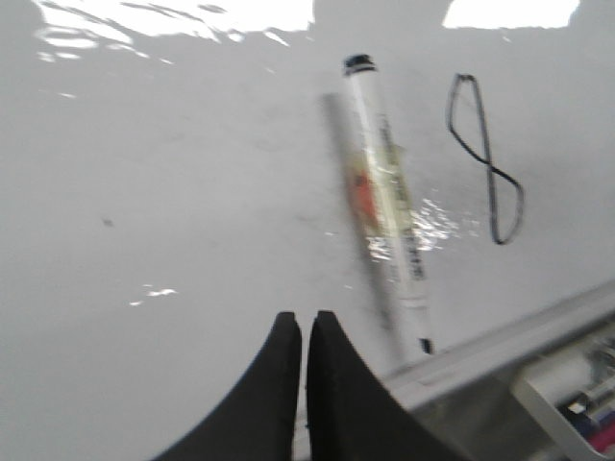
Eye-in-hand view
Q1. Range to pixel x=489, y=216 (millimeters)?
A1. 282

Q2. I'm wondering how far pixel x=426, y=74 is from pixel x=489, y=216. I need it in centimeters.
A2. 9.1

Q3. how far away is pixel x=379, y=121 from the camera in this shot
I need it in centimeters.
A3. 21.7

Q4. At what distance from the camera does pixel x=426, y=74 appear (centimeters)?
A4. 27.2

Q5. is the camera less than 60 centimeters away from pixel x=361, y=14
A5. Yes

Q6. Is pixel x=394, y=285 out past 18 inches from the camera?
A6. No

